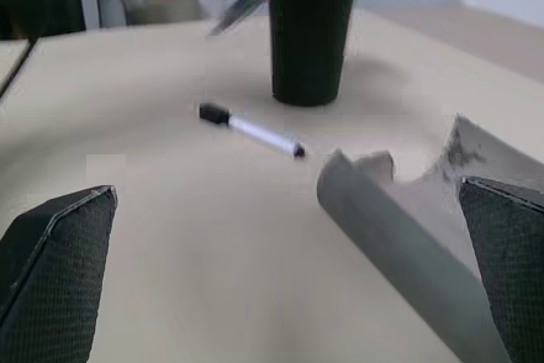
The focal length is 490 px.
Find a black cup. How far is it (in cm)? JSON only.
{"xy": [300, 41], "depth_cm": 39.0}
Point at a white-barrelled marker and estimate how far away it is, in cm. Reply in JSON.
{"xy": [212, 112], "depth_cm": 39.2}
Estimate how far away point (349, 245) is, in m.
0.271
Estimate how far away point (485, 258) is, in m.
0.091
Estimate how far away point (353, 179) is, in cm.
26.9
